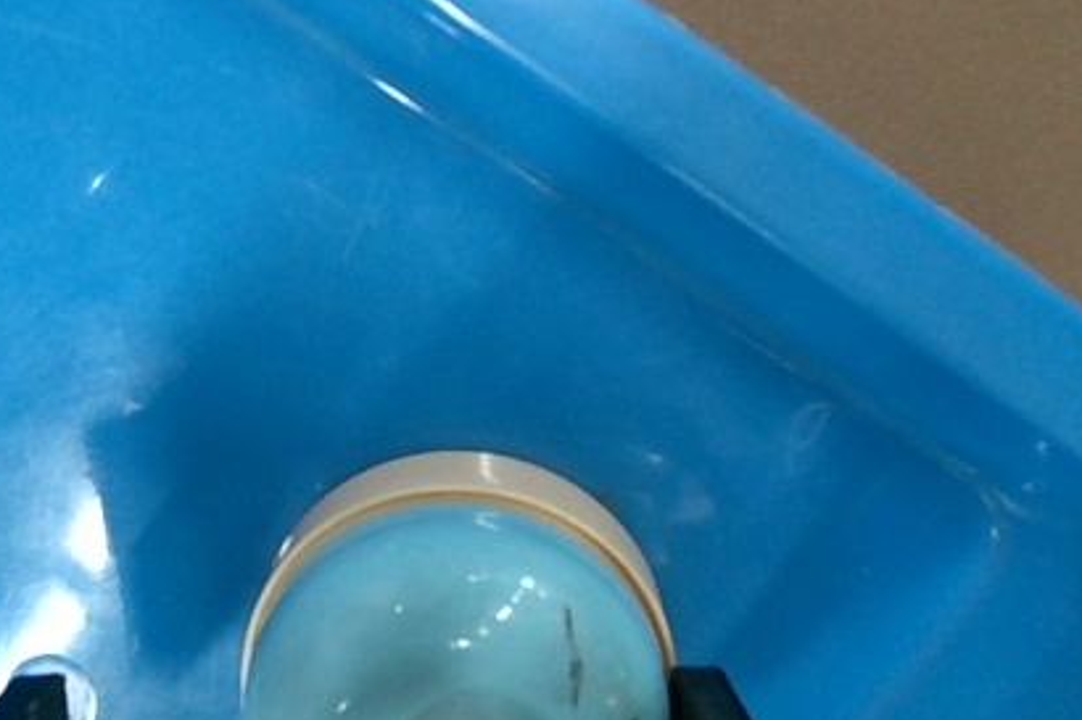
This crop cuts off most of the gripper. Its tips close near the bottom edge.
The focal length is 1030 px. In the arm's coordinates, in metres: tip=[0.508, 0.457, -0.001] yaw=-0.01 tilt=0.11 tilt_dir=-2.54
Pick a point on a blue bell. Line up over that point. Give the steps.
Blue bell: pixel (455, 679)
Going straight down, the gripper lands at: (368, 689)
Offset right in the image ≈ 0.016 m
Offset up in the image ≈ 0.021 m
Image right, in the arm's axes = (cos(yaw), sin(yaw)) = (cos(-0.01), sin(-0.01)) = (1.000, -0.010)
Image up, in the arm's axes = (-sin(yaw), cos(yaw)) = (0.010, 1.000)
Move = offset right × image right + offset up × image up = 0.016 × (1.000, -0.010) + 0.021 × (0.010, 1.000) = (0.016, 0.021) m
New position = tip + move = (0.508, 0.457) + (0.016, 0.021) = (0.524, 0.478) m
Distance to move = √(0.016² + 0.021²) = 0.026 m
Lined up before moving (within 0.02 m)? 0.026 ≥ 0.02, so no
